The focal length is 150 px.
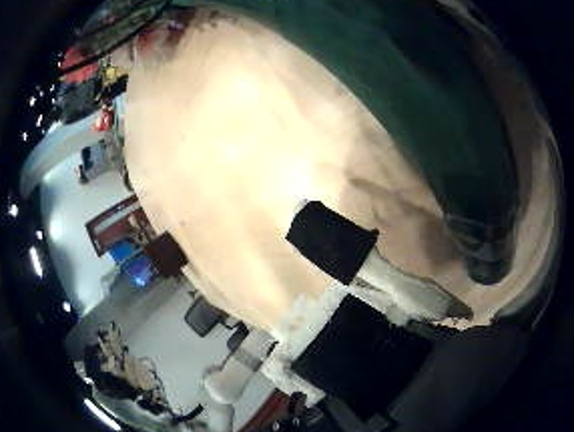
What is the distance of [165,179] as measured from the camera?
0.20m

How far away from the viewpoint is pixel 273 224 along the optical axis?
4.60 inches

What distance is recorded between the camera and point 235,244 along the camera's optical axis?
16.6 centimetres

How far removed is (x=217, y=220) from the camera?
6.33 inches

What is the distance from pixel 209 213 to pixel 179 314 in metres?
2.78

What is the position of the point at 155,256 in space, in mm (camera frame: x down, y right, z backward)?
(110, -342, -310)

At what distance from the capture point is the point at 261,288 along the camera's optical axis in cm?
19.3

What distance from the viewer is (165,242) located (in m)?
0.34

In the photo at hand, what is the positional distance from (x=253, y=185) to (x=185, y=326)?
9.037ft

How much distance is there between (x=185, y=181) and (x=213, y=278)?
0.24 meters

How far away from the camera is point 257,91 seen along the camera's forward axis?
7.0 cm

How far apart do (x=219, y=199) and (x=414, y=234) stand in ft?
0.51

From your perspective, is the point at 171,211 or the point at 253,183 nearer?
the point at 253,183

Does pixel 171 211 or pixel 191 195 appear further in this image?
pixel 171 211

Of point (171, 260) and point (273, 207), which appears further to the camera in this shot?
point (171, 260)

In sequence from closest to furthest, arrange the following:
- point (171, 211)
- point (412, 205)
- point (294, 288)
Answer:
point (412, 205)
point (294, 288)
point (171, 211)

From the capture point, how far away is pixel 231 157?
0.343 feet

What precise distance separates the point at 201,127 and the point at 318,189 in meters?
0.11

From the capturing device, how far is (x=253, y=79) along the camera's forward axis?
6.6 cm

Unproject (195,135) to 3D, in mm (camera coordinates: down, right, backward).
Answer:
(-72, -83, -113)

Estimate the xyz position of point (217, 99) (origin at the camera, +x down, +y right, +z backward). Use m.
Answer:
(-0.082, -0.050, -0.084)

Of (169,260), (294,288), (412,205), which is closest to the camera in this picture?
(412,205)
